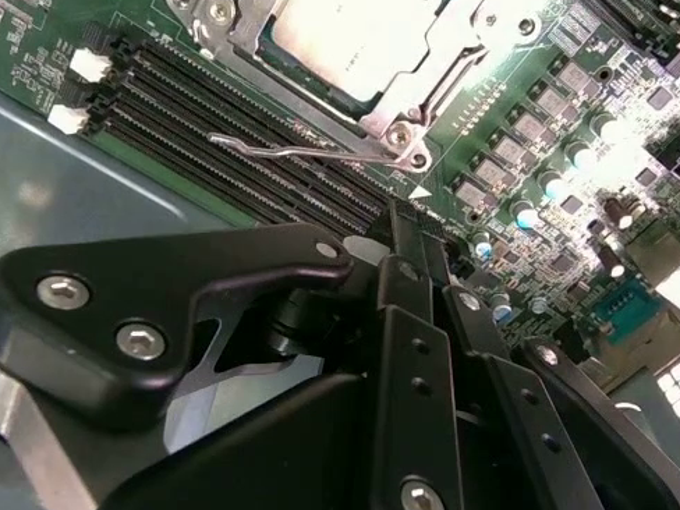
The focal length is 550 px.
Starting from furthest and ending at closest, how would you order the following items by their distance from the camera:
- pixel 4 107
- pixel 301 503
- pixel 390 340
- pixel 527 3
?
pixel 4 107
pixel 527 3
pixel 390 340
pixel 301 503

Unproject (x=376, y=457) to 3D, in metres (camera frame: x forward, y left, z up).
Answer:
(0.068, -0.005, -0.025)

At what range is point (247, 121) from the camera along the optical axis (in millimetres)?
194

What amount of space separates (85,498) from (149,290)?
2.9cm

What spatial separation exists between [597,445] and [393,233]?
68 millimetres

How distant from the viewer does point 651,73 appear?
0.180 meters

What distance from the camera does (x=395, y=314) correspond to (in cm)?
10.0

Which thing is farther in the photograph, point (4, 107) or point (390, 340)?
point (4, 107)

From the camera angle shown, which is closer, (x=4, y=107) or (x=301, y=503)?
(x=301, y=503)

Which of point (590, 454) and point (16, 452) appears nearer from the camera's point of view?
point (16, 452)

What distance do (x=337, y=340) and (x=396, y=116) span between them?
99 mm

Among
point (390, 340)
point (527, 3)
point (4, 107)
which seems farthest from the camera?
point (4, 107)

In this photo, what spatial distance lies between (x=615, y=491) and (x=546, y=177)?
4.99 inches

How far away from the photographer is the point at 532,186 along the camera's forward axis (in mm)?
203

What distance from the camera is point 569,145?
0.193 m

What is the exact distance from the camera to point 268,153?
19.9 cm

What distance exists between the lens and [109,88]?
18.0cm

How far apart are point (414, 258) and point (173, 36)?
0.367ft

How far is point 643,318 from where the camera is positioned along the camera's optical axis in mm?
218

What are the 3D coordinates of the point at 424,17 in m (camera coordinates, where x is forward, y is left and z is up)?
(0.168, -0.026, 0.072)

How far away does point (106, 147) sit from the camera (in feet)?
0.658

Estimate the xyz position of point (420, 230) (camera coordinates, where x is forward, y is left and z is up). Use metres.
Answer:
(0.150, -0.022, 0.007)

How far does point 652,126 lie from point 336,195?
115mm
